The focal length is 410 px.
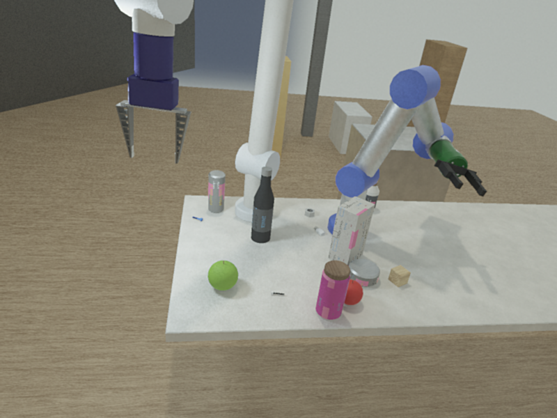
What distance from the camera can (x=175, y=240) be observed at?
7.803ft

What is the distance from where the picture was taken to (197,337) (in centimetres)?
91.1

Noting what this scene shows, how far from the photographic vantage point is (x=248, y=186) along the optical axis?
1296 mm

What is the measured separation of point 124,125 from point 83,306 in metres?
1.327

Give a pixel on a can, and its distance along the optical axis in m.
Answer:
(364,272), 1.095 m

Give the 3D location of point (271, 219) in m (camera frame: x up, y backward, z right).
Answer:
(-0.030, -1.199, -0.021)

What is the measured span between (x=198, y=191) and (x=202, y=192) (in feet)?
0.116

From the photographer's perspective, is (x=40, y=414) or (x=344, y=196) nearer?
(x=344, y=196)

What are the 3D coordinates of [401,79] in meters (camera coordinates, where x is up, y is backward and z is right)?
(0.321, -1.012, 0.303)

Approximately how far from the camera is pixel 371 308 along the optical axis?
1.023 metres

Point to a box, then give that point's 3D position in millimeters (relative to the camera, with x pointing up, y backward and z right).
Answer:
[351, 230], at (-57, -1108, 197)

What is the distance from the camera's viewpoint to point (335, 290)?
925mm

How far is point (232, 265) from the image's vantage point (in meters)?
1.018

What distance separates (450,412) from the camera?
157.5 centimetres

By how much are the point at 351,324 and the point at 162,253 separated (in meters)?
1.529

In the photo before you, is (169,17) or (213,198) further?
(213,198)

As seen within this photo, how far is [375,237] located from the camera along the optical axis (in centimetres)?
132.0

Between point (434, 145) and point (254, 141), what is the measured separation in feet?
1.766

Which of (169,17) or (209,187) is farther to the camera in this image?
(209,187)

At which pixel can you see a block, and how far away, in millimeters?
[399,276], 1096 millimeters
